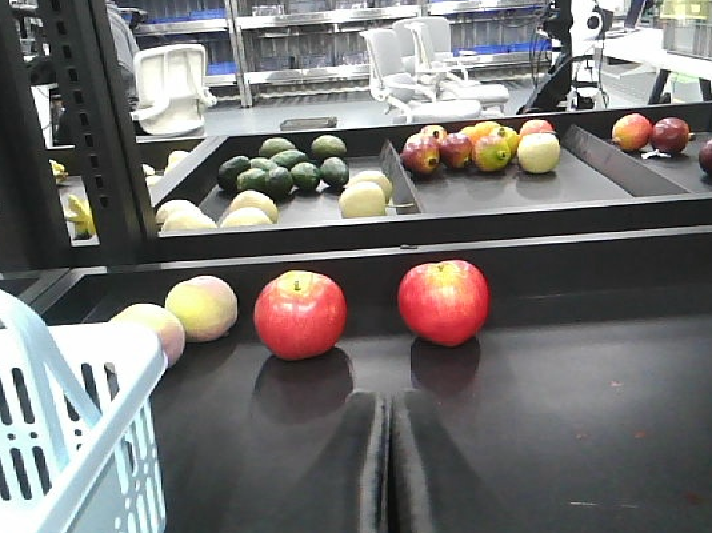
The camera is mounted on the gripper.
With col = int(2 * x / width), which index would the handle get, column 0 or column 1?
column 0
If only the right half of the picture were blacked out, would the handle be mostly blacked out too?
no
